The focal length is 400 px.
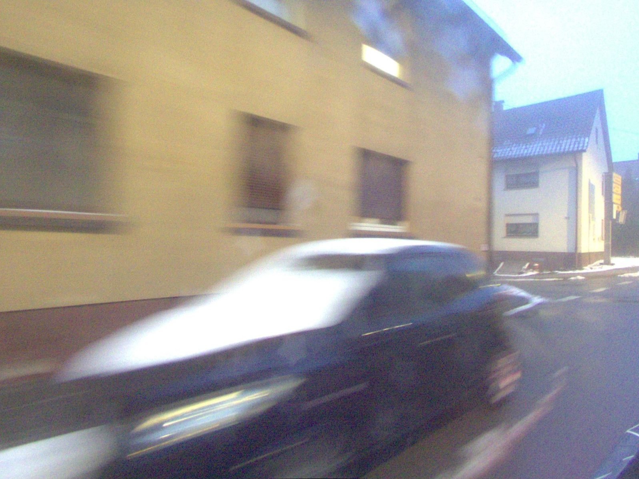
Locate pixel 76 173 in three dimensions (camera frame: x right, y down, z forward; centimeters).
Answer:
(-261, -69, 427)

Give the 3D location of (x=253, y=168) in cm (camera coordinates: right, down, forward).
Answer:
(-95, -99, 573)

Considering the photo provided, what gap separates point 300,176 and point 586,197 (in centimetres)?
2050

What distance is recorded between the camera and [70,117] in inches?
166

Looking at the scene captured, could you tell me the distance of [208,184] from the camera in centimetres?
506

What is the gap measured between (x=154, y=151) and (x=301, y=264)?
8.25 feet

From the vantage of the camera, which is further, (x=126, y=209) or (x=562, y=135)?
(x=562, y=135)

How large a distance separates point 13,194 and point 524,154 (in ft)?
77.3

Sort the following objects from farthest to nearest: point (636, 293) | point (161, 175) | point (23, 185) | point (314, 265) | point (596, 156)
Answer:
point (596, 156), point (636, 293), point (161, 175), point (23, 185), point (314, 265)

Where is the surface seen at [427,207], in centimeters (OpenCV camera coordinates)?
(237, -68, 867)

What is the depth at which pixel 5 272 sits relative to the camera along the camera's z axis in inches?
145

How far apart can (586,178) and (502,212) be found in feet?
14.6

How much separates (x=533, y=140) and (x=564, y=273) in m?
8.06

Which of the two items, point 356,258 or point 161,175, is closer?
point 356,258

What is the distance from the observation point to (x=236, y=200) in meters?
5.35

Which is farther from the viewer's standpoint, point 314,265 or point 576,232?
point 576,232

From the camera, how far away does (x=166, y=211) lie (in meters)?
4.71

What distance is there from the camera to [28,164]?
13.0 ft

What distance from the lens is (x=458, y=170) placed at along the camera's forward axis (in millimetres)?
9601

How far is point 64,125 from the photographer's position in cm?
416

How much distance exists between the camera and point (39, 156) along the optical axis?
4.02 metres

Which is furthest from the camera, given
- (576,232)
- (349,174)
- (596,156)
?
(596,156)

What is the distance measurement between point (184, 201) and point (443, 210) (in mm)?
6179
